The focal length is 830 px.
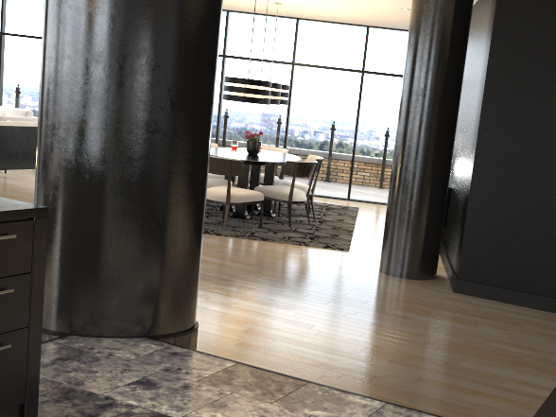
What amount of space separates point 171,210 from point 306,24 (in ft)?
30.3

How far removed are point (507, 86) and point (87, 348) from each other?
14.3 feet

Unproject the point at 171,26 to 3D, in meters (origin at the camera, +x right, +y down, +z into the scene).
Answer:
(-0.52, -0.90, 4.24)

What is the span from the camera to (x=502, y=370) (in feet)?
16.9

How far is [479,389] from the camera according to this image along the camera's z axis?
476 centimetres

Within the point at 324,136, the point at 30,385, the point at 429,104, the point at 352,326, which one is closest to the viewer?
the point at 30,385

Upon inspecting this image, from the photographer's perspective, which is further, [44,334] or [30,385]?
[44,334]

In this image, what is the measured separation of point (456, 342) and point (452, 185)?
3481 millimetres

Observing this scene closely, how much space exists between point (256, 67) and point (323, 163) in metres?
1.83

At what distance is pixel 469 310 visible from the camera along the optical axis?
6.67 meters

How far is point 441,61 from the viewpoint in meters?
7.41

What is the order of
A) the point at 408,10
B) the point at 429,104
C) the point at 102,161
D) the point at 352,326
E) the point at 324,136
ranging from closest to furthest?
the point at 102,161 < the point at 352,326 < the point at 429,104 < the point at 408,10 < the point at 324,136

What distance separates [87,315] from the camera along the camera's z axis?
4.35 m

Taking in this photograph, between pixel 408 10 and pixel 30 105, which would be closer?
pixel 408 10

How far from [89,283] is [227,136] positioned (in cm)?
933

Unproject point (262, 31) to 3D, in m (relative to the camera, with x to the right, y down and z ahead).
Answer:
(-0.23, -2.76, 13.25)

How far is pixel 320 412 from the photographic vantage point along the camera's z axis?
3586 millimetres

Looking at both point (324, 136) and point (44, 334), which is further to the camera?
point (324, 136)

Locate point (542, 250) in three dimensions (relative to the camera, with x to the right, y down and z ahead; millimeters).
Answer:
(2234, 349, 6905)

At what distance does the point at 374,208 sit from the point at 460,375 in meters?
7.81

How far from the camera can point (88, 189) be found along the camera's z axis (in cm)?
427

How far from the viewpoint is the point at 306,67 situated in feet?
43.4

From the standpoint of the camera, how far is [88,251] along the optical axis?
431 centimetres
